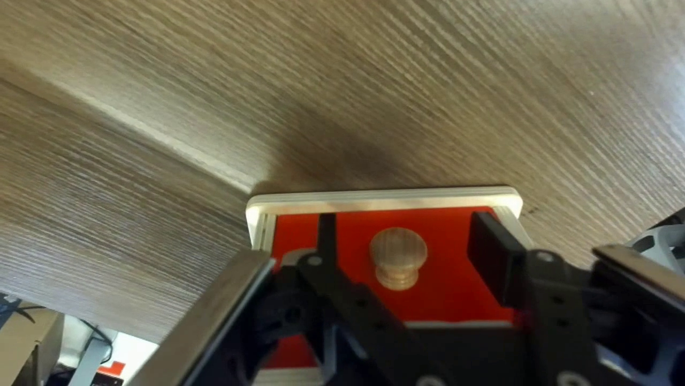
Q1. From this vantage point, how far off is the surface at (75, 307)?
A1. 11.0 inches

Q2. Can you tell me which is farther away, the surface at (586, 17) or the surface at (68, 222)?
A2. The surface at (68, 222)

Q3. Give me the direct distance from the surface at (586, 17) to the surface at (586, 187).
A3. 3.8 inches

